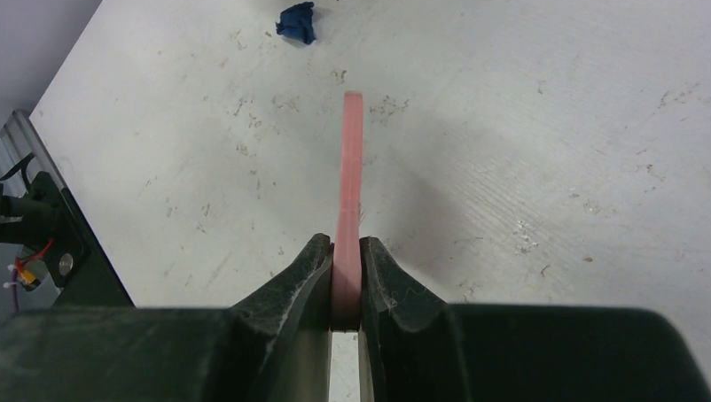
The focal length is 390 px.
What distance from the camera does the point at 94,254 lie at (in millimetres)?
499

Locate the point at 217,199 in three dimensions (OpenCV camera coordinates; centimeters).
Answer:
(-15.3, -0.2, 42.5)

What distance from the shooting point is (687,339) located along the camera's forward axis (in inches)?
9.14

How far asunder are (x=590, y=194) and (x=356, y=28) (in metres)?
0.267

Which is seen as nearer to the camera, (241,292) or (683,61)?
(683,61)

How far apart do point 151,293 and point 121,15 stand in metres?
0.456

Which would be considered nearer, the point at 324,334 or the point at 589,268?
the point at 324,334

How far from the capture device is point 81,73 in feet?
2.032

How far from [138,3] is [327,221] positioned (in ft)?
1.667

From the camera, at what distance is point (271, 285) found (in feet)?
0.307

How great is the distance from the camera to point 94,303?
47.9 cm

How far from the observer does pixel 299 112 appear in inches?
15.81

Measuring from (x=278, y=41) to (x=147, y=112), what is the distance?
0.219 meters

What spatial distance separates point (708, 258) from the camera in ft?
0.773

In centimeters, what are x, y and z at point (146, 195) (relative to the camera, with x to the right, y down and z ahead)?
(-26.3, -0.7, 48.0)

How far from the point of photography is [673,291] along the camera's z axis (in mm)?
239

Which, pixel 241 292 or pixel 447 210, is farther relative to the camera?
pixel 241 292

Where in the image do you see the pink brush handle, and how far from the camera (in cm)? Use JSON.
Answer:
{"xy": [350, 181], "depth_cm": 17.4}
